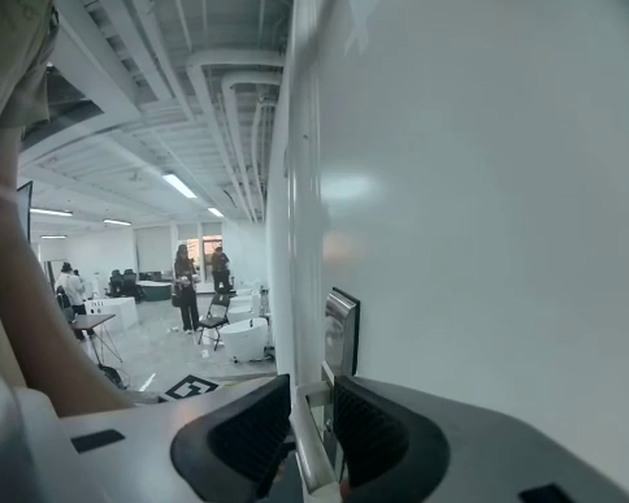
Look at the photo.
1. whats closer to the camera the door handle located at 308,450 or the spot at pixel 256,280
The door handle located at 308,450
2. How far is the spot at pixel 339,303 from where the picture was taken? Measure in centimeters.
20.9 cm
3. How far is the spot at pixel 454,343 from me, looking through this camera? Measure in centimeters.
7.7 cm
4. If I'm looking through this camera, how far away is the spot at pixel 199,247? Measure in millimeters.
3741 mm
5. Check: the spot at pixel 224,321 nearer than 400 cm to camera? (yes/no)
Yes
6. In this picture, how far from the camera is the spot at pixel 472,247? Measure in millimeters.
73 mm
